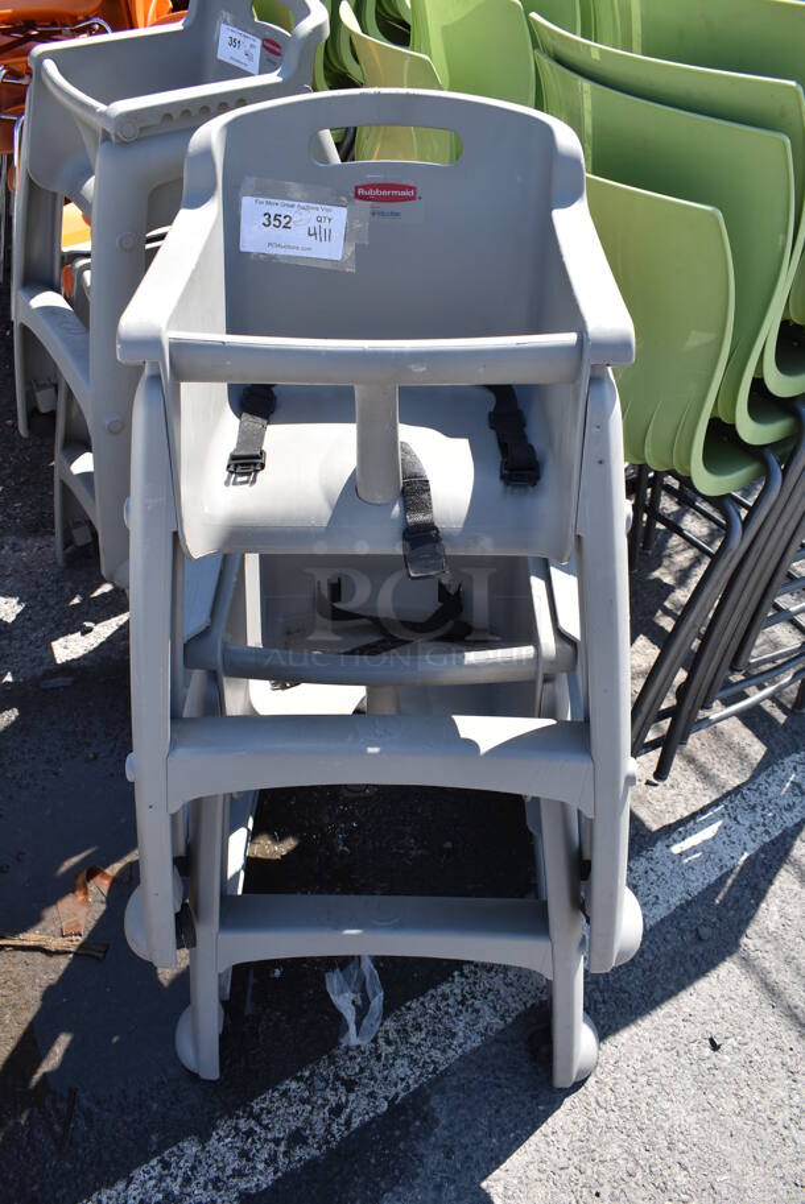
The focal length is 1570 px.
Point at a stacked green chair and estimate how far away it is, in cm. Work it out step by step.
Position in the image: (758, 280)
Endpoints: (642, 744), (673, 111)
Size in the image = sqrt((673 - 642)^2 + (744 - 111)^2) = 634 px
Physical size ≈ 70.7 cm
Depth = focal length * physical size / size in the image = 1570 * 70.7 / 634 = 175.1 cm
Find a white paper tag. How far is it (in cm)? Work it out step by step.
Position in the image: (292, 228)
Endpoints: (240, 222), (345, 234)
Size in the image = sqrt((345 - 240)^2 + (234 - 222)^2) = 106 px
Physical size ≈ 11.6 cm
Depth = focal length * physical size / size in the image = 1570 * 11.6 / 106 = 171.8 cm
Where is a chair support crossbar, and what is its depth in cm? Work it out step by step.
Position in the image: (380, 754)
Endpoints: (135, 770), (590, 758)
Size in the image = sqrt((590 - 135)^2 + (770 - 758)^2) = 455 px
Physical size ≈ 42.5 cm
Depth = focal length * physical size / size in the image = 1570 * 42.5 / 455 = 146.6 cm
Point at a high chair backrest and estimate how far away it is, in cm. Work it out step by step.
Position in the image: (388, 273)
Endpoints: (159, 257), (614, 289)
Size in the image = sqrt((614 - 159)^2 + (289 - 257)^2) = 456 px
Physical size ≈ 50.3 cm
Depth = focal length * physical size / size in the image = 1570 * 50.3 / 456 = 173.2 cm
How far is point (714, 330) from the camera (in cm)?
170.3
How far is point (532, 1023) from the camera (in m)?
1.782
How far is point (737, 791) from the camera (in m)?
2.082
